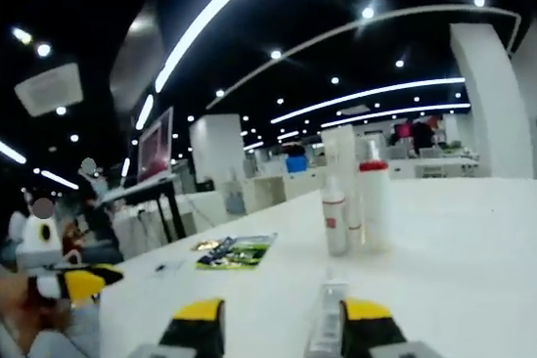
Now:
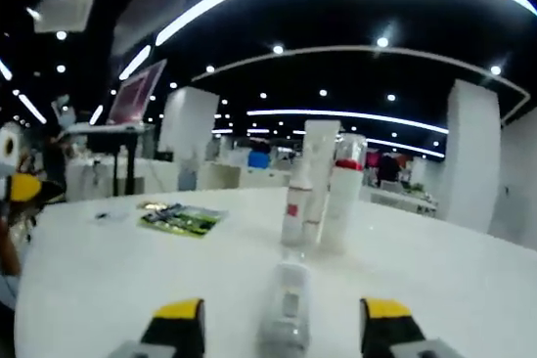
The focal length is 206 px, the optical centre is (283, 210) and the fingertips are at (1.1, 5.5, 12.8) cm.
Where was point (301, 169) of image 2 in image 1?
[330, 183]
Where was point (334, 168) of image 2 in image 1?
[359, 174]
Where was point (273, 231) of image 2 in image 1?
[320, 244]
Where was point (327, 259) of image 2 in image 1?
[374, 261]
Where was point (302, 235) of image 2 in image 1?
[347, 242]
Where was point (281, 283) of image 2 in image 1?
[323, 304]
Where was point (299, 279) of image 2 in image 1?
[339, 295]
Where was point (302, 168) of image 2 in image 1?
[330, 182]
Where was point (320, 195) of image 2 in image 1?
[353, 201]
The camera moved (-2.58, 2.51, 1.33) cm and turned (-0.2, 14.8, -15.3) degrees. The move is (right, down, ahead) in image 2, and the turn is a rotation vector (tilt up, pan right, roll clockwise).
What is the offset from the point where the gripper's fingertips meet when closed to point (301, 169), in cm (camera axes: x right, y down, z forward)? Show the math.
Same point in image 1: (330, 183)
Lens distortion: small
Without the rotation = (330, 183) rotated by (0.2, -14.8, 15.3) degrees = (282, 189)
Disparity in y = 189 - 169 = 20 px
Pixels from centre = 189 - 210 = -21 px
Depth = (focal length * move down - pixels from centre * move ahead) / disparity = (206 * 2.51 - (-21) * 1.33) / 20 = (517.06 - (-27.93)) / 20 = 544.99 / 20 = 27.2 cm
Right of the camera: about 2.5 cm
Down from the camera: about -5.6 cm
Offset = (right, down, depth) - fingertips = (2.5, -5.6, 27.2) - (1.1, 5.5, 12.8) = (1.4, -11.1, 14.4) cm
Between the fingers? no
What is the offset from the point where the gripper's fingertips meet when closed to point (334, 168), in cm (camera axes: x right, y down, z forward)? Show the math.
Same point in image 1: (359, 174)
Lens distortion: too large to triangulate
Estimated depth: about 26.5 cm
Right of the camera: about 6.8 cm
Down from the camera: about -5.7 cm
Offset = (right, down, depth) - fingertips = (6.8, -5.7, 26.5) - (1.1, 5.5, 12.8) = (5.7, -11.2, 13.7) cm
Between the fingers? no
